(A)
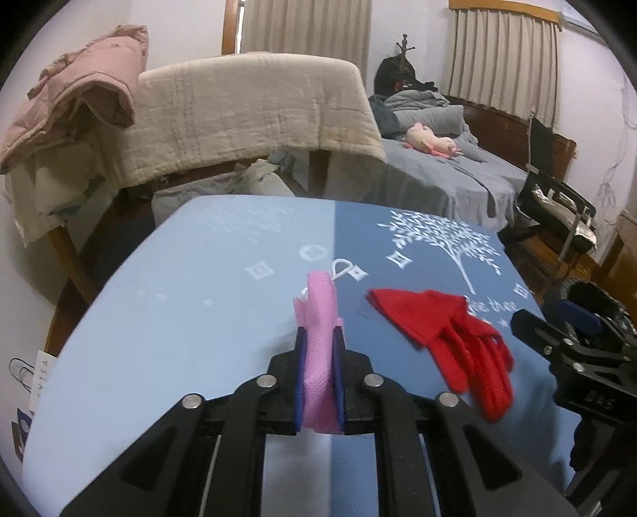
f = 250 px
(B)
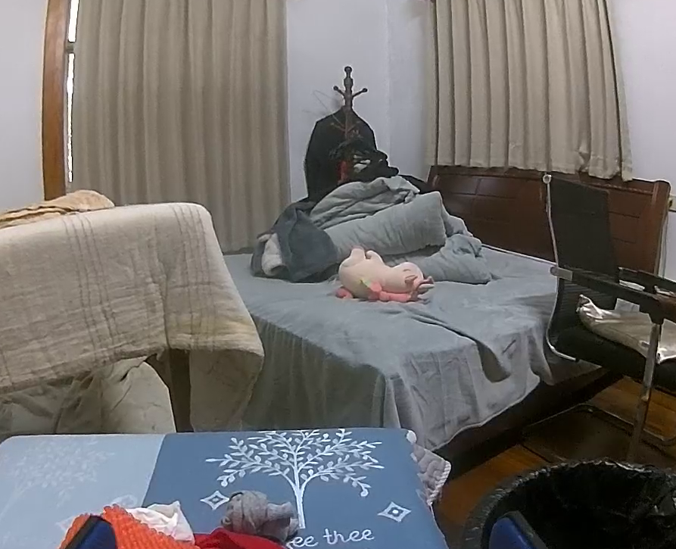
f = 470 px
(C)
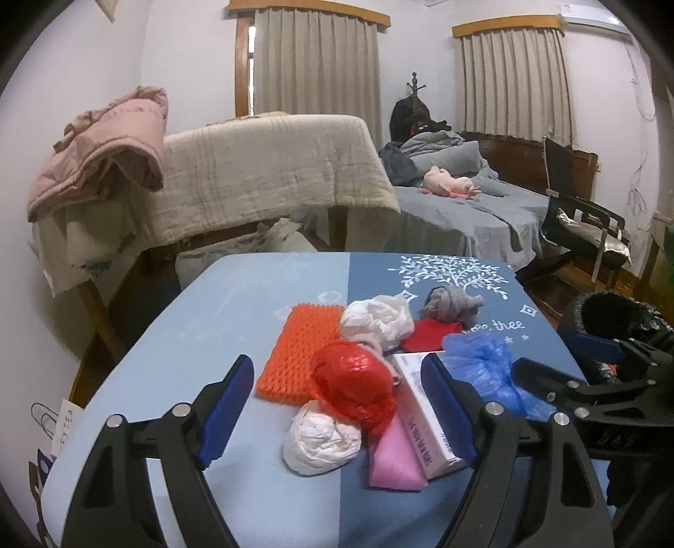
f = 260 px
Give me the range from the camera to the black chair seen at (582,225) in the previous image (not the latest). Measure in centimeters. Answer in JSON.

{"answer_cm": 144.8}

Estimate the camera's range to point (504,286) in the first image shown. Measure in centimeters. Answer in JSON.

{"answer_cm": 26.1}

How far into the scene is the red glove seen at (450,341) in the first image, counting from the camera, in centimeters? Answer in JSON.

{"answer_cm": 18.9}

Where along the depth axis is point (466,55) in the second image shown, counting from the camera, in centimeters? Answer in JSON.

{"answer_cm": 298.2}

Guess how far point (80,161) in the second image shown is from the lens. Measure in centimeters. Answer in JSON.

{"answer_cm": 232.6}

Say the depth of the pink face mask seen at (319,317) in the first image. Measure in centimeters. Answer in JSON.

{"answer_cm": 11.3}

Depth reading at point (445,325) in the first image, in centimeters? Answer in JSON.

{"answer_cm": 19.5}

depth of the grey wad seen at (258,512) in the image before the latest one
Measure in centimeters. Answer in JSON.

{"answer_cm": 36.4}

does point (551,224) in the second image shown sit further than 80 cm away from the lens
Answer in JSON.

{"answer": true}

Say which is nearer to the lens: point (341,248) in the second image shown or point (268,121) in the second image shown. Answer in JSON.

{"answer": "point (341,248) in the second image shown"}

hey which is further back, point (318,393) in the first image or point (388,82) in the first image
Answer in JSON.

{"answer": "point (388,82) in the first image"}

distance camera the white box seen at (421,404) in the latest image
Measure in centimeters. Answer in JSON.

{"answer_cm": 15.7}

